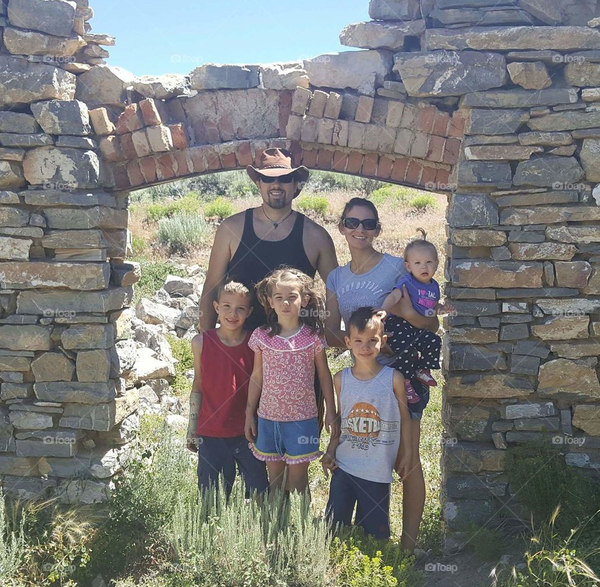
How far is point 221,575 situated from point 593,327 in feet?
8.76

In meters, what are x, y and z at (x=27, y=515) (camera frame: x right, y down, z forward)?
(-1.74, 1.42, 4.10)

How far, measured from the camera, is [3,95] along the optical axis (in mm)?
4226

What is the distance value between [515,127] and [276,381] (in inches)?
84.8

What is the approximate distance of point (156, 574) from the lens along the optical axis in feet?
12.8

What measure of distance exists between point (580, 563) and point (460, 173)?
230cm

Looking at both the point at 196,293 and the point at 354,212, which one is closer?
the point at 354,212

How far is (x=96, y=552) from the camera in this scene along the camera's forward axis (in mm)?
3941

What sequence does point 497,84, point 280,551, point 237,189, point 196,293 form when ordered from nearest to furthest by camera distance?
point 280,551 → point 497,84 → point 196,293 → point 237,189

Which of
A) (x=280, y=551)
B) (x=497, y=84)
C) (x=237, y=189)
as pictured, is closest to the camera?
(x=280, y=551)

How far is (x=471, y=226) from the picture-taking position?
160 inches

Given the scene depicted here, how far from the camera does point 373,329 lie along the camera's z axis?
3504mm

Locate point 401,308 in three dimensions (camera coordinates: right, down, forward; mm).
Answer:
(580, 84, 3682)

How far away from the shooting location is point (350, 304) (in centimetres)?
384

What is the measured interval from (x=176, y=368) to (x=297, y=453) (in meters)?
4.31

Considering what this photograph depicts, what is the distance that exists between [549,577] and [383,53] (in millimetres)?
3275

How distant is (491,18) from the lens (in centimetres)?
402

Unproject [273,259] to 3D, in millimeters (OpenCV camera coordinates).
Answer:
(-165, -217, 4063)

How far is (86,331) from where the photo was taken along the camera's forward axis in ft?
14.3

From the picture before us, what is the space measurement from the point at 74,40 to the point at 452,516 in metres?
4.03

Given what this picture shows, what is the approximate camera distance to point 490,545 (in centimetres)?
390

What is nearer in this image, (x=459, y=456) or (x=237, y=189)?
(x=459, y=456)
